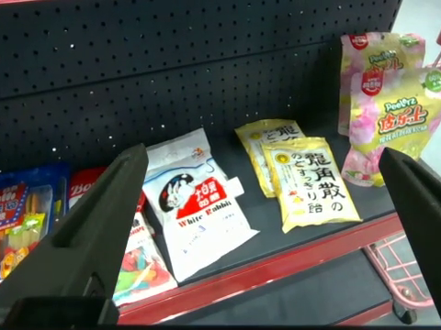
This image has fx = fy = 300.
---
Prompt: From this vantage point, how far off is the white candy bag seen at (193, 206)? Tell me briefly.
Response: Roughly 47.2 cm from the viewpoint.

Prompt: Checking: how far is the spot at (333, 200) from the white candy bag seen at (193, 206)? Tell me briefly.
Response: 23.2 cm or so.

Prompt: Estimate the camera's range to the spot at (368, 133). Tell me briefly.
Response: Maybe 46.6 cm.

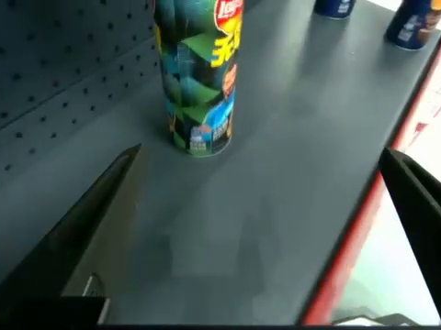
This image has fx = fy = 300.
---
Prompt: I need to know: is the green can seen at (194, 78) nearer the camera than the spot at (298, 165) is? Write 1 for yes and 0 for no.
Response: 1

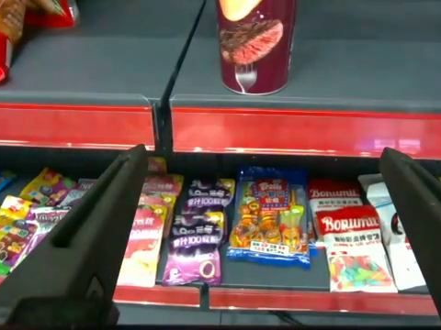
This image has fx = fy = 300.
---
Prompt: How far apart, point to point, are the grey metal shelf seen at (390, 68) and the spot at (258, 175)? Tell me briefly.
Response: About 42.3 cm, straight-line.

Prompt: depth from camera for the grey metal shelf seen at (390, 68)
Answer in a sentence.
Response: It's 30.1 cm away.

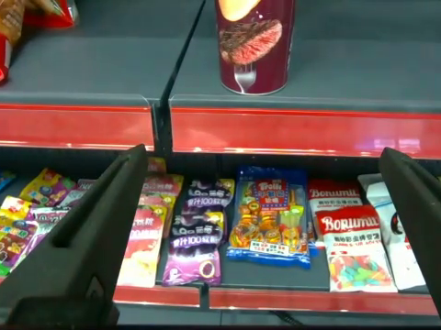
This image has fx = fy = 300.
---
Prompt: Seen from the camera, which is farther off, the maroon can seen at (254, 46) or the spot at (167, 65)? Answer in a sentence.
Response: The spot at (167, 65), it's more distant.

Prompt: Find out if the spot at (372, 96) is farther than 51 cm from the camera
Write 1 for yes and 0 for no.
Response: 0

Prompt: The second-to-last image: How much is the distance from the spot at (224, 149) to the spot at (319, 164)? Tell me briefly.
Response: Roughly 51.0 cm in a straight line.

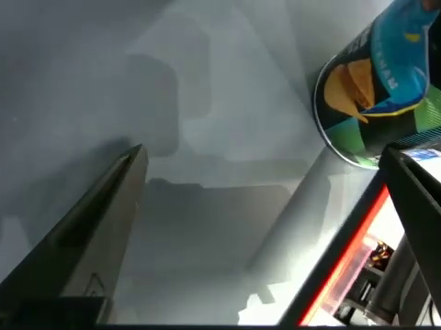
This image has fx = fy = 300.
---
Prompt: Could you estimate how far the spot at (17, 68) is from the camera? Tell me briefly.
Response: 15.0 cm or so.

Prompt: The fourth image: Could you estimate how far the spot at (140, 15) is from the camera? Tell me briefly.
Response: Looks like 43.8 cm.

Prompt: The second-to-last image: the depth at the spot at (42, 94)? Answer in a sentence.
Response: I'd estimate 29.6 cm.

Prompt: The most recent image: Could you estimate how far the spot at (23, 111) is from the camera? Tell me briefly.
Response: 14.7 cm.

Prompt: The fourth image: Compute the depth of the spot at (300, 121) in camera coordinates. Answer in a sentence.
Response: The camera is 25.8 cm from the spot at (300, 121).

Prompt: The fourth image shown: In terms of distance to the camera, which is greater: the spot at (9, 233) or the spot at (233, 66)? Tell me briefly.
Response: The spot at (9, 233), by depth.

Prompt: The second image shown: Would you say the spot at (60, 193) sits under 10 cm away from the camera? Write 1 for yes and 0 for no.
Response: 0

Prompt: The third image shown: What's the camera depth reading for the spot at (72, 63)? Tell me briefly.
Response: 34.3 cm, roughly.

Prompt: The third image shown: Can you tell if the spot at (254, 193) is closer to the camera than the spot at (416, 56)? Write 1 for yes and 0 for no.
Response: 0

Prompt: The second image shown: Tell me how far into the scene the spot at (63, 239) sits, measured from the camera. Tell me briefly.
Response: About 8.3 cm from the camera.

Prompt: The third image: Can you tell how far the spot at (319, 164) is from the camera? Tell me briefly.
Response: Looks like 72.2 cm.

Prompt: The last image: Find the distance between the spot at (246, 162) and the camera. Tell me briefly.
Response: Roughly 15.0 cm from the viewpoint.

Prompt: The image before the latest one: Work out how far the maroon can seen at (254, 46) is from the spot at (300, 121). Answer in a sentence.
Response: It's about 7.3 cm.

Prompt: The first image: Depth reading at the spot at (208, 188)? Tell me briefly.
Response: 48.7 cm or so.

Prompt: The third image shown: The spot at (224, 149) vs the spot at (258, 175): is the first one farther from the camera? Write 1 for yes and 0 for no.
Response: 0

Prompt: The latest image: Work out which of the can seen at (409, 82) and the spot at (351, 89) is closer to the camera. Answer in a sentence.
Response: Pretty sure it's the can seen at (409, 82).

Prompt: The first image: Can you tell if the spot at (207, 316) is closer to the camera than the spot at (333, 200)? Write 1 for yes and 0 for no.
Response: 0

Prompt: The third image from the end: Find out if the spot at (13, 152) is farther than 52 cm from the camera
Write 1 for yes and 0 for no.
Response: 1

